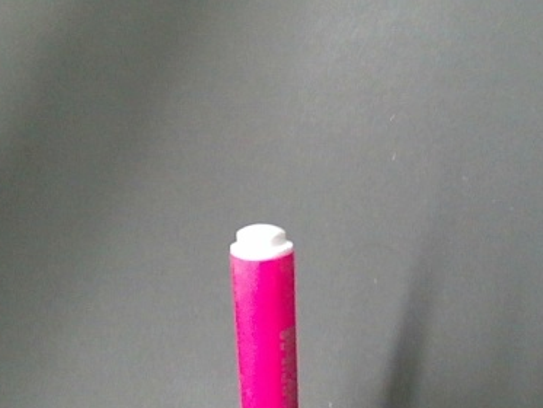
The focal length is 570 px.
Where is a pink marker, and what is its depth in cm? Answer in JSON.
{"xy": [261, 254], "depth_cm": 13.0}
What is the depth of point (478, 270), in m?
0.316
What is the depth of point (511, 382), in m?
0.294
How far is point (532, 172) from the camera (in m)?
0.332
